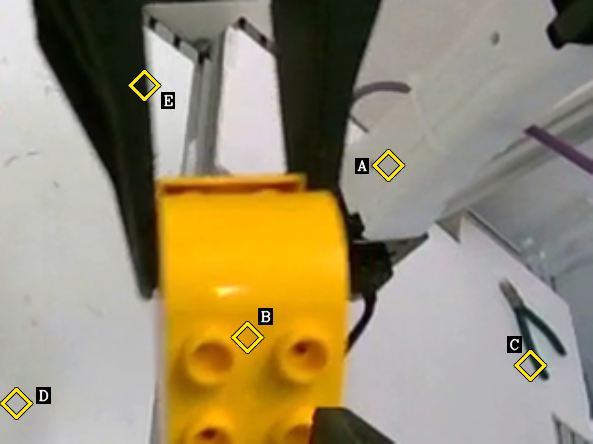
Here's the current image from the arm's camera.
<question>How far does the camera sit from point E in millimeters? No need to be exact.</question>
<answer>roughly 175 millimetres</answer>
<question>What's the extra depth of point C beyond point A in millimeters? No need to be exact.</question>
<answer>roughly 487 millimetres</answer>
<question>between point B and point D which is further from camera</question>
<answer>point D</answer>
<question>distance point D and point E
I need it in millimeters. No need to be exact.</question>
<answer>roughly 367 millimetres</answer>
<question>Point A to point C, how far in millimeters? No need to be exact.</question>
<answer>roughly 563 millimetres</answer>
